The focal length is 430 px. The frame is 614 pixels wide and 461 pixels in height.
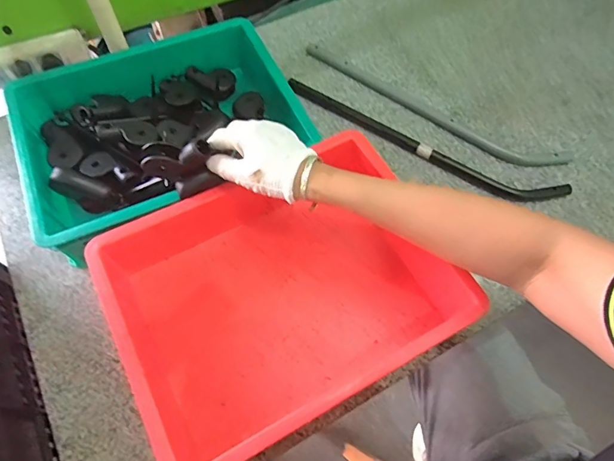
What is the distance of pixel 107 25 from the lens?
61.2 centimetres

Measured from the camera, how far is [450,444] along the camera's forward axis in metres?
0.552

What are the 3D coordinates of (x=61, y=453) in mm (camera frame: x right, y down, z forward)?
(-248, 226, 438)

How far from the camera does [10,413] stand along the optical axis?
1.361 feet

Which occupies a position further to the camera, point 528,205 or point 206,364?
point 528,205

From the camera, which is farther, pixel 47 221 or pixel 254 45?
pixel 254 45

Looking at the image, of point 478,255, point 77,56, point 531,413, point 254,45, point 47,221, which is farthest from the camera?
point 77,56

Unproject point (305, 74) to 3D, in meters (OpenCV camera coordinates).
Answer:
(-0.002, -0.249, 0.690)

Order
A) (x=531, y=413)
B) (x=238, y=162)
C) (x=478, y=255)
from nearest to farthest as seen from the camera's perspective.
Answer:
(x=478, y=255) < (x=238, y=162) < (x=531, y=413)

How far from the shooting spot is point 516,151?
62.4 centimetres

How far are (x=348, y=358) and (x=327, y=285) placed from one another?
0.296 ft

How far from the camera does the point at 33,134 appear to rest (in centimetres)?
55.4

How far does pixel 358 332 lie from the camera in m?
0.502

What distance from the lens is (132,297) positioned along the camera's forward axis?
0.503 metres

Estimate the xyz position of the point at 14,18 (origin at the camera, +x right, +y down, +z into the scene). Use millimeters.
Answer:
(-437, -316, 646)

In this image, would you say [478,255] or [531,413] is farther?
[531,413]

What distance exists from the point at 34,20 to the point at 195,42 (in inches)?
10.31

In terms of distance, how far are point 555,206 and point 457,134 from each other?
6.50 inches

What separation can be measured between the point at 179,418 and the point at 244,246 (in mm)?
208

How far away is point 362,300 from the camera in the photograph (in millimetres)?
520

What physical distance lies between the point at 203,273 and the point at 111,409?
0.570ft

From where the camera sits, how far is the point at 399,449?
1123mm

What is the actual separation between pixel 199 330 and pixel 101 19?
1.482 ft
